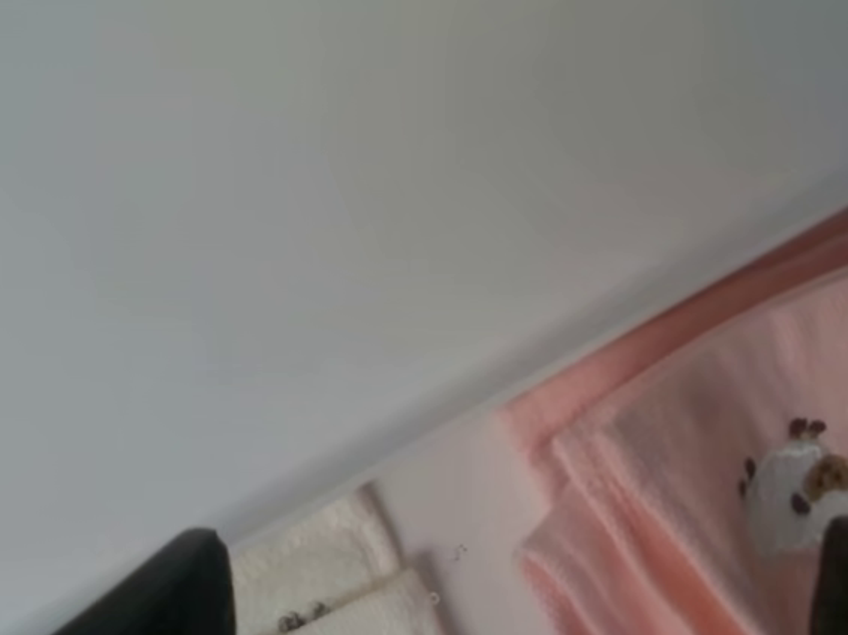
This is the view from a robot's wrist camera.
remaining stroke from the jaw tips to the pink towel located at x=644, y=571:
8 centimetres
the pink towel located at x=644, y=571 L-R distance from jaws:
Right 4 centimetres
